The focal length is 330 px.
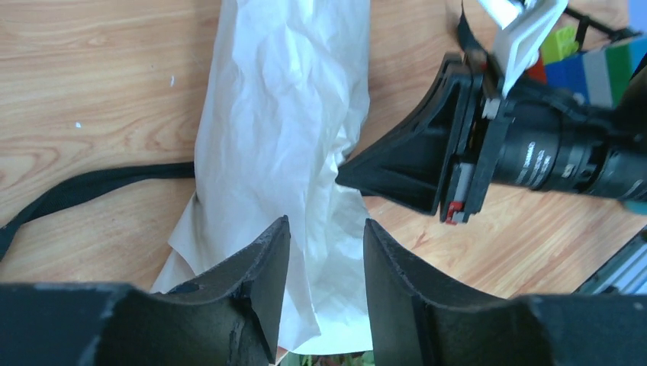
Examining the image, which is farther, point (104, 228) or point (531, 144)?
point (104, 228)

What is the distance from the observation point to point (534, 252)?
17.12 inches

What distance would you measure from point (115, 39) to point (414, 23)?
25.8 centimetres

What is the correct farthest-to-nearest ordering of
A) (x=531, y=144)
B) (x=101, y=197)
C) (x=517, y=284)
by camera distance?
(x=517, y=284)
(x=101, y=197)
(x=531, y=144)

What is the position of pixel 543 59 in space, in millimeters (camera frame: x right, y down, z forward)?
(245, -146, 374)

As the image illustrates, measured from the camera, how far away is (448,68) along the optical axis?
0.193m

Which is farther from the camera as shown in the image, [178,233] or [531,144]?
[178,233]

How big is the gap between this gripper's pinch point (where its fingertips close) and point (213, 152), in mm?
95

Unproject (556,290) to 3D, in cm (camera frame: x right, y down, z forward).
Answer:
(32.3, 14.9, 46.5)

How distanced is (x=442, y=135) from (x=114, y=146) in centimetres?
21.2

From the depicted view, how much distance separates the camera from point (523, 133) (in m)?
0.188

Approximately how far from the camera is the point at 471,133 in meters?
0.197

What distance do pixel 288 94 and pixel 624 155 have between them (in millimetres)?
190

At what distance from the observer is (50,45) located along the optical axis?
198 mm

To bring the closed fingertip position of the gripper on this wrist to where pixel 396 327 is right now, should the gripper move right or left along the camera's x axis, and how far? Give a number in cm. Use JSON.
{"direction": "right", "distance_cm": 1.7}

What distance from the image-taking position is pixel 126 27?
0.705 feet

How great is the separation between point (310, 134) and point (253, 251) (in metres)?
0.111

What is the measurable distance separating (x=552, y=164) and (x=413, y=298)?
171mm

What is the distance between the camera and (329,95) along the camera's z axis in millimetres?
211

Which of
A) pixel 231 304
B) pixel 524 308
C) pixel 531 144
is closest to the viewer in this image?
pixel 524 308

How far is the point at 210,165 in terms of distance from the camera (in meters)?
0.203

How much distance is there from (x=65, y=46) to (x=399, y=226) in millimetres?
293

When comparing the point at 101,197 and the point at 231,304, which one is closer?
the point at 231,304

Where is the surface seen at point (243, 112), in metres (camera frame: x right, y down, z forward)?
(-0.052, -0.044, 0.196)

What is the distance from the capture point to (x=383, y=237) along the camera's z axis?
4.54 inches

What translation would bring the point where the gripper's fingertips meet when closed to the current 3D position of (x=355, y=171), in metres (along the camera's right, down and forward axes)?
(0.021, -0.028, 0.095)

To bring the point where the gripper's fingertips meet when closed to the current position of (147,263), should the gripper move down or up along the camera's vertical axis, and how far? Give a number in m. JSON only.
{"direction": "down", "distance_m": 0.036}
